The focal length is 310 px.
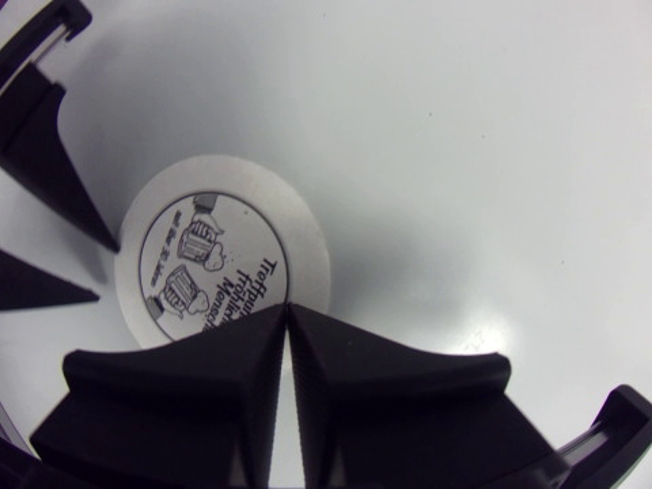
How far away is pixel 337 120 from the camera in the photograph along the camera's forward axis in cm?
11.3

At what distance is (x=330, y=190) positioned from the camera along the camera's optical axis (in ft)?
0.375

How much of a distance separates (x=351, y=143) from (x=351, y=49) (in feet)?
0.142

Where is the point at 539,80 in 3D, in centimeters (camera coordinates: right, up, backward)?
(10.4, 7.4, -10.5)

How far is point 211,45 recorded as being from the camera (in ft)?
0.381

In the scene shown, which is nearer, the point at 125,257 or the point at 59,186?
the point at 59,186

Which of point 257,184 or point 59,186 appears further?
point 257,184

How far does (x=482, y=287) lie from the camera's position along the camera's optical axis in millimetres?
111

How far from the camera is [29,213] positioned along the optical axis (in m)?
0.129

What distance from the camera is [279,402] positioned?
0.119 m

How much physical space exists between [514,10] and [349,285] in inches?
6.48

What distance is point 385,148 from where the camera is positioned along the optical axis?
0.368ft

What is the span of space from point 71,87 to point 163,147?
3.94 inches

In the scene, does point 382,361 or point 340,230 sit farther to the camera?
point 340,230

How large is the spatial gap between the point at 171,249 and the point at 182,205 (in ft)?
0.063

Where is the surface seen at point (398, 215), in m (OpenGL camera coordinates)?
(0.027, 0.011, -0.113)

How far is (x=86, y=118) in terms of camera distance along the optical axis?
12.3 cm

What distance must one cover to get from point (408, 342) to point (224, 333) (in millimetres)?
69

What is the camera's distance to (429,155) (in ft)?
0.364

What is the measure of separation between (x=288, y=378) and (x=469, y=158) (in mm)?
120

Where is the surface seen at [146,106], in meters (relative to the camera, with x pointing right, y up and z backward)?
(-0.085, 0.066, -0.120)
